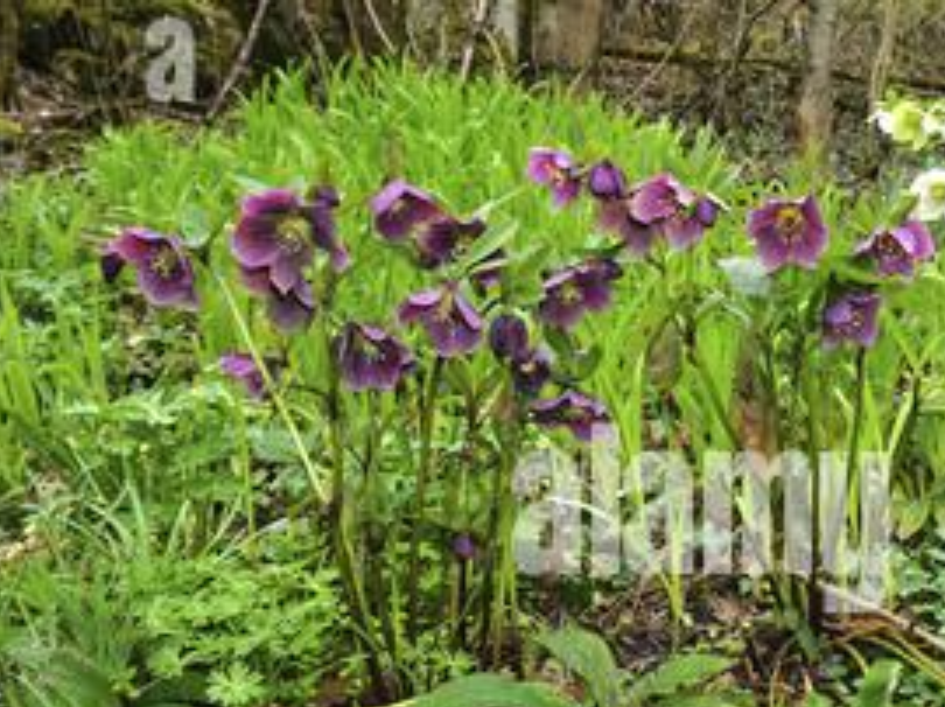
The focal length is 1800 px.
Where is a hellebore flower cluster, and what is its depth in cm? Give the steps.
Location: (628, 204)
Edge pixels: (530, 166), (708, 229)
Size in pixels = √((708 − 530)² + (229 − 166)²) = 189 px
Physical size ≈ 12.8 cm
Distance = focal length × physical size / size in pixels = 1800 × 12.8 / 189 = 121.9 cm
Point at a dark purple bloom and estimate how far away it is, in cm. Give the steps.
Location: (288, 232)
Edge pixels: (232, 243), (337, 229)
Size in pixels = √((337 − 232)² + (243 − 229)²) = 106 px
Physical size ≈ 6.5 cm
Distance = focal length × physical size / size in pixels = 1800 × 6.5 / 106 = 110.4 cm
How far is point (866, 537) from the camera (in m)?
1.435
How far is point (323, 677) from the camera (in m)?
1.341
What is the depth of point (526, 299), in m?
1.156
